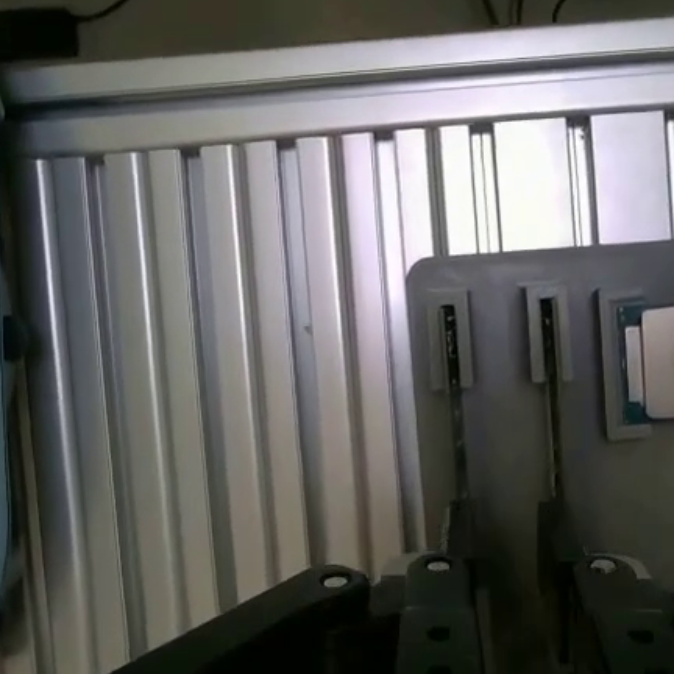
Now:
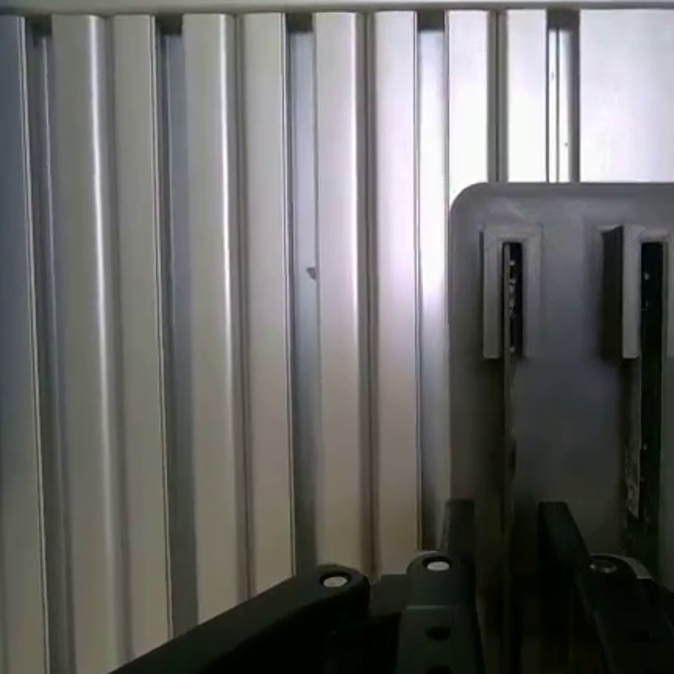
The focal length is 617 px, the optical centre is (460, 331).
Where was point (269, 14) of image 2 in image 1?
[263, 142]
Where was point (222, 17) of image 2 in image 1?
[228, 147]
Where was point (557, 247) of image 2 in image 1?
[487, 301]
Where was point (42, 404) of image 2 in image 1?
[112, 443]
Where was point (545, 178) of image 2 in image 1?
[475, 249]
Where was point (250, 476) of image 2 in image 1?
[270, 487]
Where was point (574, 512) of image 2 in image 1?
[514, 498]
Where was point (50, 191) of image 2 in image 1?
[109, 283]
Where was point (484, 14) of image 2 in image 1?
[422, 131]
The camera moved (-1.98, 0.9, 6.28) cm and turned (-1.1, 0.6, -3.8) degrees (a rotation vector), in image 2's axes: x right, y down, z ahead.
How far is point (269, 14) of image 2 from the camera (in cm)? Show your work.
Same point in image 1: (263, 142)
Lens distortion: small
With the camera's turn undone = (263, 142) rotated by (1.1, -0.6, 3.8) degrees = (268, 115)
Parallax in y = 115 - 14 = 101 px
Pixels from centre = 115 - 331 = -216 px
Depth = (focal length * move down - pixels from centre * move ahead) / parallax = (617 * 0.9 - (-216) * 6.28) / 101 = (555.3 - (-1356.48)) / 101 = 1911.78 / 101 = 18.9 cm
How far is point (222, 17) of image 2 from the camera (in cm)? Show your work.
Same point in image 1: (228, 147)
Lens distortion: small
With the camera's turn undone = (228, 147) rotated by (1.1, -0.6, 3.8) degrees = (232, 118)
Parallax in y = 118 - 17 = 101 px
Pixels from centre = 118 - 331 = -213 px
Depth = (focal length * move down - pixels from centre * move ahead) / parallax = (617 * 0.9 - (-213) * 6.28) / 101 = (555.3 - (-1337.64)) / 101 = 1892.94 / 101 = 18.7 cm
